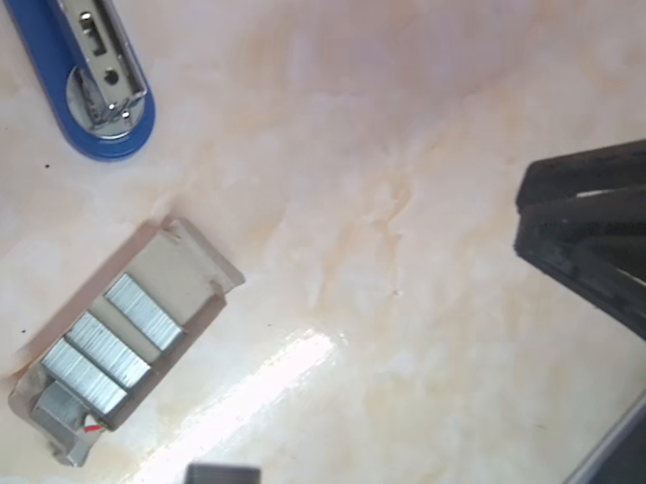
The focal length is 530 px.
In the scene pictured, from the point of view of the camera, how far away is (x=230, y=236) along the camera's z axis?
22.9 centimetres

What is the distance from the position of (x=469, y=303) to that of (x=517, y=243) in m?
0.155

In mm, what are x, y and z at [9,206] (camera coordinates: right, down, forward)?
(-116, -12, 182)

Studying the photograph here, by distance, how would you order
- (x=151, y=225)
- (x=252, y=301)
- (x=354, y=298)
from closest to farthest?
(x=151, y=225) < (x=252, y=301) < (x=354, y=298)

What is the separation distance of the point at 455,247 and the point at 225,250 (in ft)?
0.434

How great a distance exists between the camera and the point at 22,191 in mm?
184

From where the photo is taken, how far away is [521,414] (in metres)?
0.327

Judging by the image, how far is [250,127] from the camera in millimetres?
232

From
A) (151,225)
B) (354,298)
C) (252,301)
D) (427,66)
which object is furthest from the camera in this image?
(427,66)

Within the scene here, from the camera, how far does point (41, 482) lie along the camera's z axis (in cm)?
18.8

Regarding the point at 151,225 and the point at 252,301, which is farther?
the point at 252,301

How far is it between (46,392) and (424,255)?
0.190 meters

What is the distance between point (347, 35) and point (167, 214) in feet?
0.391

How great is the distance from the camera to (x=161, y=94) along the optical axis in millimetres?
211

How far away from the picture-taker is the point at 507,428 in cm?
32.0

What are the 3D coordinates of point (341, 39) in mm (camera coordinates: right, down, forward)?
(6, -89, 257)

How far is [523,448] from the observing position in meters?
0.328

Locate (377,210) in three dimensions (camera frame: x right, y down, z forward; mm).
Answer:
(25, -14, 270)

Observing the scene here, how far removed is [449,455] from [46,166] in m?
0.244

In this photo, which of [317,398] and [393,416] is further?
[393,416]

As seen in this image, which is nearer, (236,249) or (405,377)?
(236,249)

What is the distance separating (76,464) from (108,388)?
28 millimetres

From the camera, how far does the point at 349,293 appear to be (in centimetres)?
26.1
